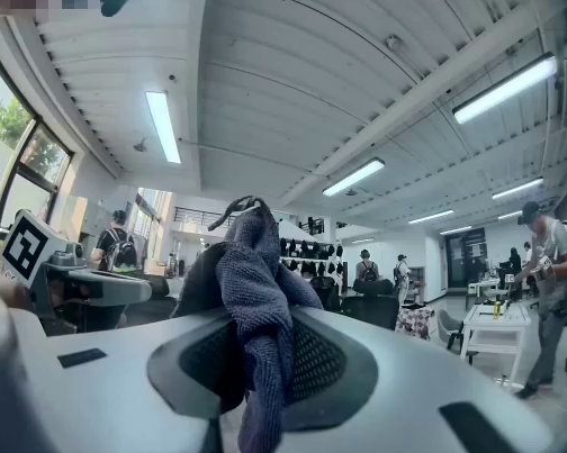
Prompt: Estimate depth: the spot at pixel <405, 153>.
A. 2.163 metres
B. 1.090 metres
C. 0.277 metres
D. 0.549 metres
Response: A

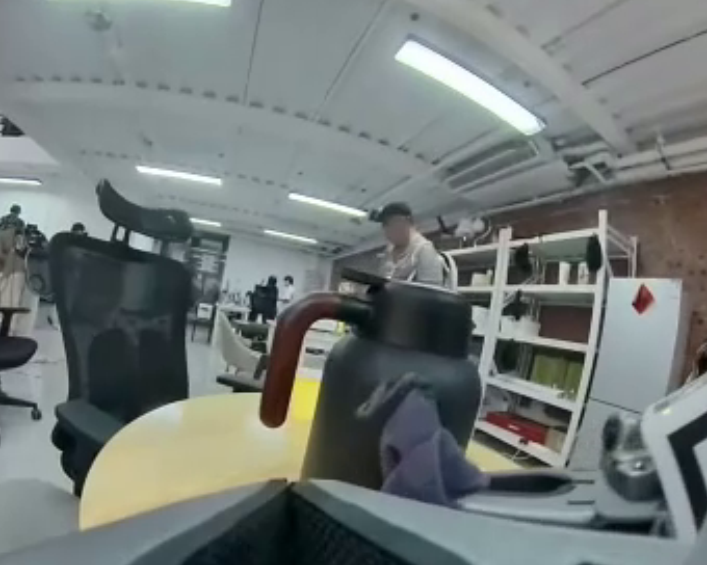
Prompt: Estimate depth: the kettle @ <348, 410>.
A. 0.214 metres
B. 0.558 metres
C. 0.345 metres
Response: A

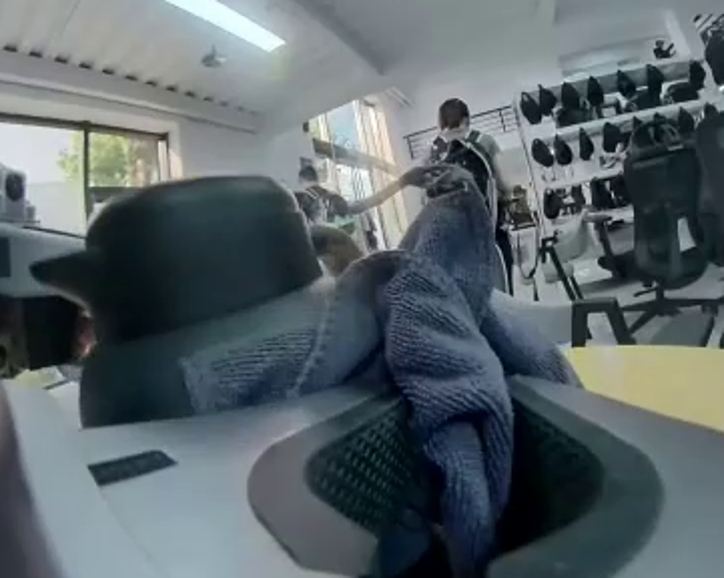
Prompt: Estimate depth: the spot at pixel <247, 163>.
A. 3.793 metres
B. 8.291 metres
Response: A

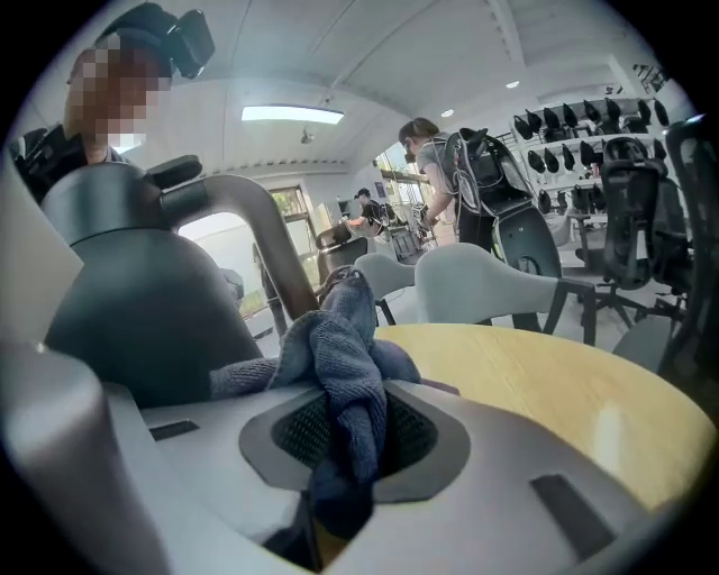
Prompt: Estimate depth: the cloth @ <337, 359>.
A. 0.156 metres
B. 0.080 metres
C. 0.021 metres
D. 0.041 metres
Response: B

